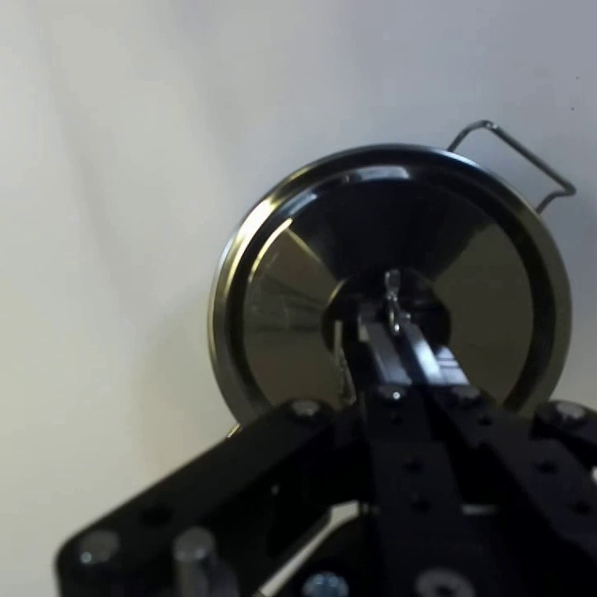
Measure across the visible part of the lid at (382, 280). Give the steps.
Physical size ≈ 10.1 cm
Edges: (213, 289), (564, 271)
Size in pixels = √((564 − 213)² + (289 − 271)²) = 351 px
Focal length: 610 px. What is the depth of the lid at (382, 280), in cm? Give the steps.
Depth = focal length × physical size / size in pixels = 610 × 10.1 / 351 = 17.6 cm
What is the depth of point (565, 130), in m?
0.189
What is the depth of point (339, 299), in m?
0.176
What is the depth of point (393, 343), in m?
0.156
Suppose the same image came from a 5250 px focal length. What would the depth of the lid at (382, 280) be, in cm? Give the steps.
Depth = focal length × physical size / size in pixels = 5250 × 10.1 / 351 = 151.1 cm
